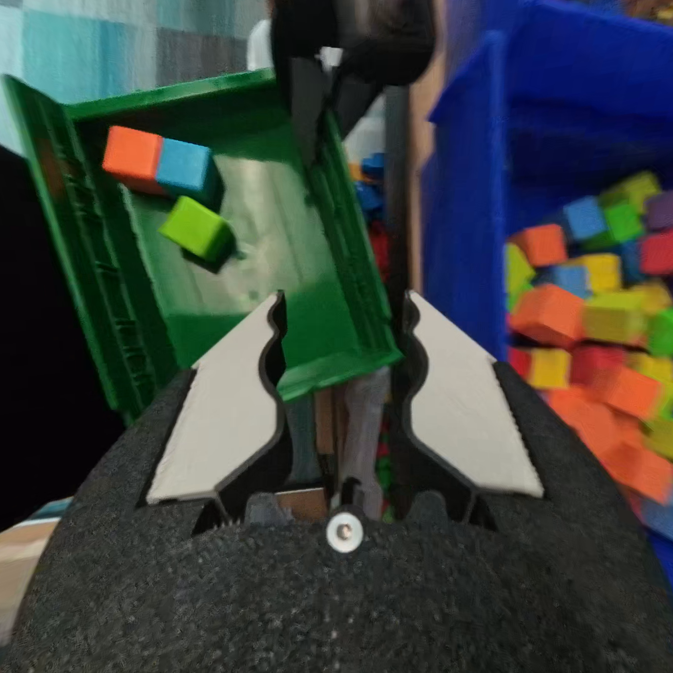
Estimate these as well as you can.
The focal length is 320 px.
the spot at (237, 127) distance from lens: 32 centimetres
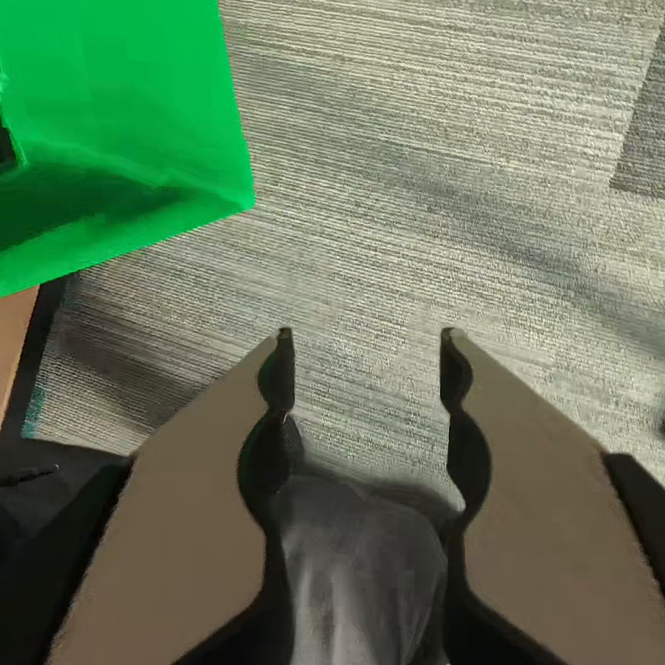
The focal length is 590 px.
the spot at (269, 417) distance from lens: 10 centimetres
